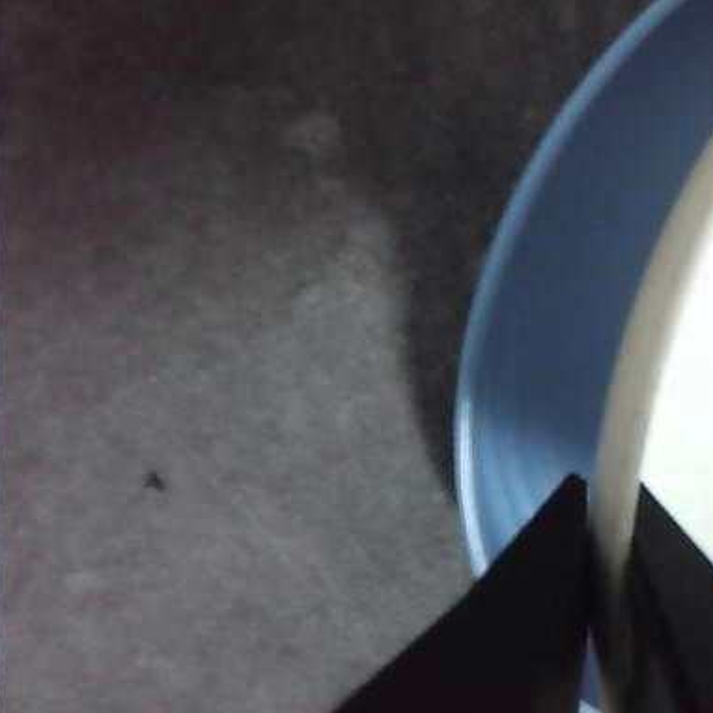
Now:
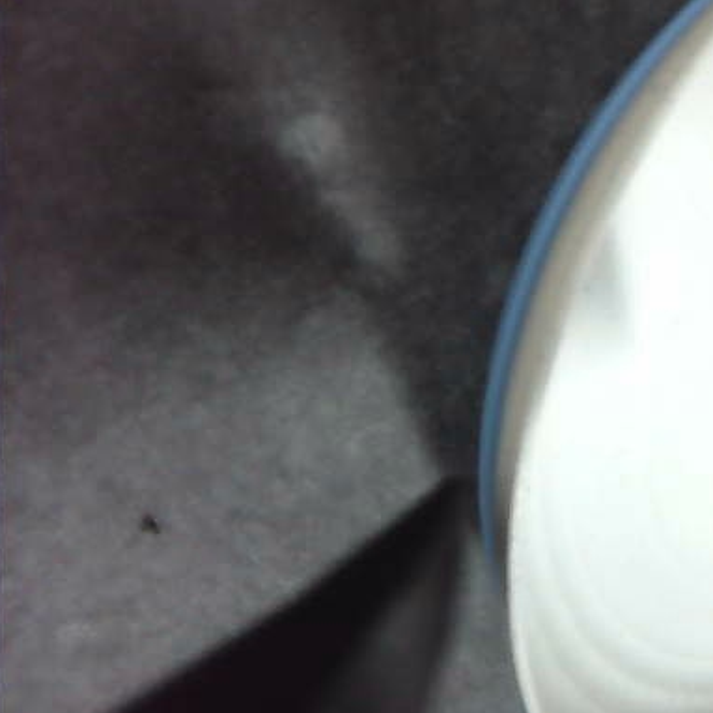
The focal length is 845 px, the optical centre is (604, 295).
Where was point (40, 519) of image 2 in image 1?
[55, 472]
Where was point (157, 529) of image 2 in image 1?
[161, 485]
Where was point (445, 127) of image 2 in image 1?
[432, 125]
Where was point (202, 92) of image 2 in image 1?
[215, 87]
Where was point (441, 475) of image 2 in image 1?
[423, 446]
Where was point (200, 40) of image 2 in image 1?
[215, 40]
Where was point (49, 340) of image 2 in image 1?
[70, 307]
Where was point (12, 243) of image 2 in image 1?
[40, 217]
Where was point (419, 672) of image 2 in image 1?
on the gripper
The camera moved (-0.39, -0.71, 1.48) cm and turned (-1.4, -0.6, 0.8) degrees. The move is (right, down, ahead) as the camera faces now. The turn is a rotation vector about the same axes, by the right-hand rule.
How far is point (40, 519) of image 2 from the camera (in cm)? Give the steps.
Match in image 1: (55, 472)
Lens distortion: small
With the camera's turn undone = (55, 472) rotated by (1.4, 0.6, -0.8) degrees = (72, 457)
Disparity in y = 457 - 519 = -62 px
Pixels from centre = 457 - 295 = 162 px
Depth = (focal length * move down - pixels from centre * move ahead) / disparity = (845 * (-0.71) - 162 * 1.48) / (-62) = (-599.95 - 239.76) / (-62) = -839.71 / (-62) = 13.5 cm
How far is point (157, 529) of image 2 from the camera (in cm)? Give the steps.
Match in image 1: (161, 485)
Lens distortion: small
With the camera's turn undone = (161, 485) rotated by (1.4, 0.6, -0.8) degrees = (177, 468)
Disparity in y = 468 - 529 = -61 px
Pixels from centre = 468 - 295 = 173 px
Depth = (focal length * move down - pixels from centre * move ahead) / disparity = (845 * (-0.71) - 173 * 1.48) / (-61) = (-599.95 - 256.04) / (-61) = -855.99 / (-61) = 14.0 cm
